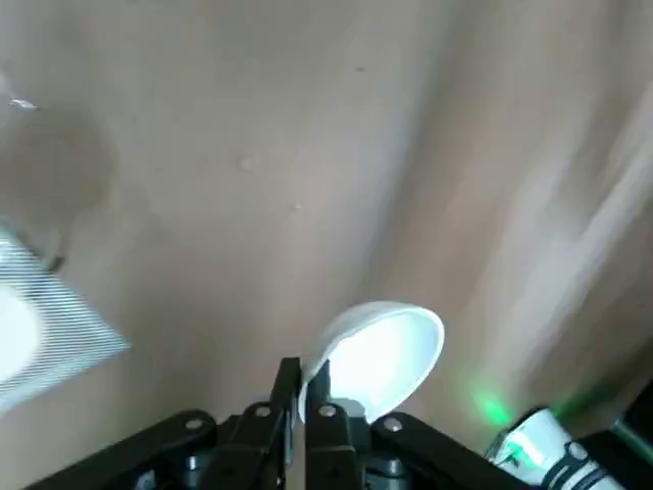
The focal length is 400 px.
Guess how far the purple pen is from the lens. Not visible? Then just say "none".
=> none
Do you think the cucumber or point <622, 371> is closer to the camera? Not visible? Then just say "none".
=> none
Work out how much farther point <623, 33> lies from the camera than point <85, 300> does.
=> 0.125 m
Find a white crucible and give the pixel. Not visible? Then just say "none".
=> <383, 345>
